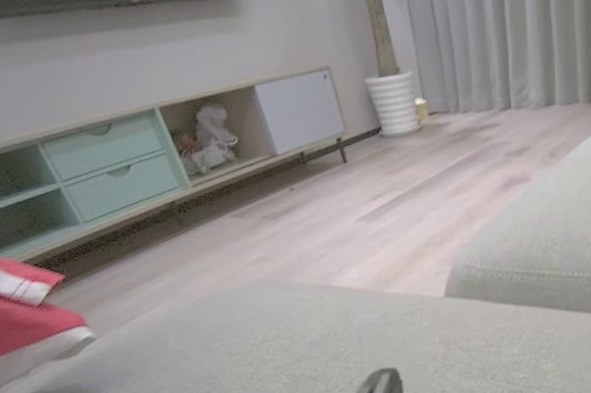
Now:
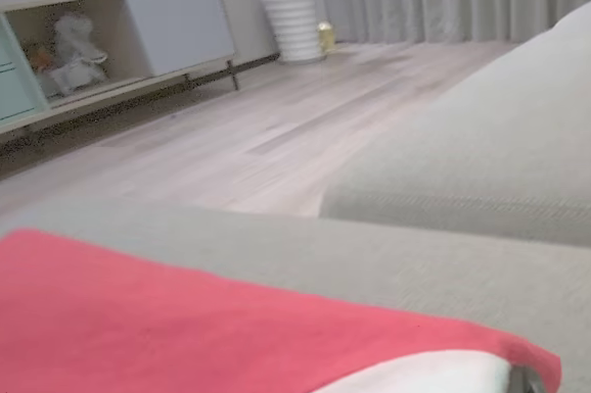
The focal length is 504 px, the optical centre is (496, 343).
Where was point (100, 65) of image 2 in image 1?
[232, 147]
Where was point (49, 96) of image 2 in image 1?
[191, 175]
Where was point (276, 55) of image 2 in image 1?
[378, 129]
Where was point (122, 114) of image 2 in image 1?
[248, 188]
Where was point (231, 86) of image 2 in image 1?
[340, 159]
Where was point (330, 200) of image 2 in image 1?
[458, 278]
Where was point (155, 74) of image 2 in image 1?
[278, 152]
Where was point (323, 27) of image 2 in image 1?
[419, 102]
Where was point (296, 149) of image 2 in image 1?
[399, 216]
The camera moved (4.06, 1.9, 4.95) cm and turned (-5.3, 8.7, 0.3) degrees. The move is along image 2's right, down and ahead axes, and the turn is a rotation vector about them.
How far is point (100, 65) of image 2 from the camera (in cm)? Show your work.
Match in image 1: (232, 147)
Lens distortion: too large to triangulate
Depth ≈ 210.7 cm
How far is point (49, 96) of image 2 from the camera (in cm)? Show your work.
Match in image 1: (191, 175)
Lens distortion: too large to triangulate
Depth ≈ 191.3 cm
